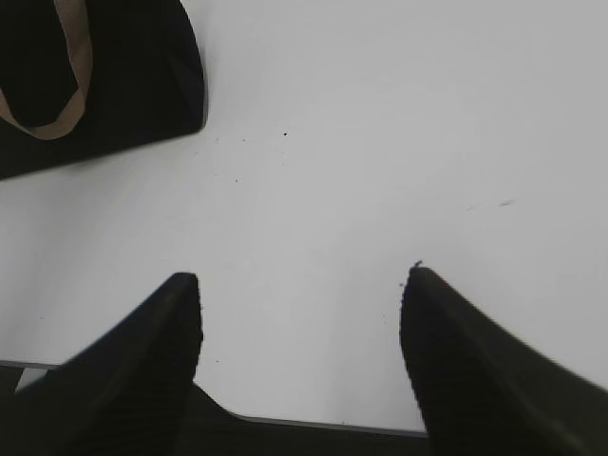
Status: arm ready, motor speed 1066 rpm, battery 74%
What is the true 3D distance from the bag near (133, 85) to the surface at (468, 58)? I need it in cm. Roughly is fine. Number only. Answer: 33
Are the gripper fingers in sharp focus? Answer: No, the gripper fingers look dark and blurry.
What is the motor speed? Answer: 1066 rpm
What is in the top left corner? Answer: It looks like a black bag with a tan strap.
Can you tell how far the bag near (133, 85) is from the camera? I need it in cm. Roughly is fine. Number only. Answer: 45
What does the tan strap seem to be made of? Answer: Woven fabric webbing
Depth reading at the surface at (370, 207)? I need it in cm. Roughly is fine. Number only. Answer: 39
